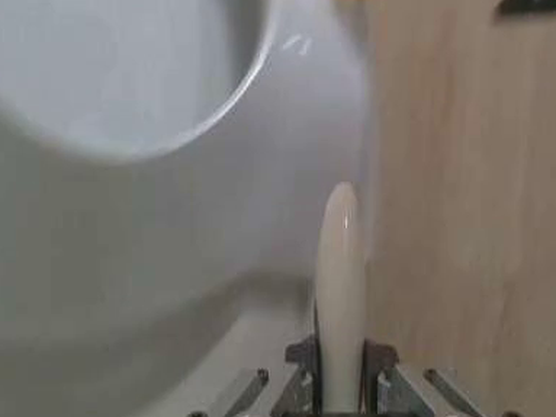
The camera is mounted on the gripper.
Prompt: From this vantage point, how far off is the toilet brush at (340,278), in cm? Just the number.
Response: 18.3

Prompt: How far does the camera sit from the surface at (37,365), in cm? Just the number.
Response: 24.0

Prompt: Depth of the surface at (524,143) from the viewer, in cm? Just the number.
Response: 57.5

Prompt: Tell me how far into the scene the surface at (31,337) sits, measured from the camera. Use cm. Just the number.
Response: 23.3

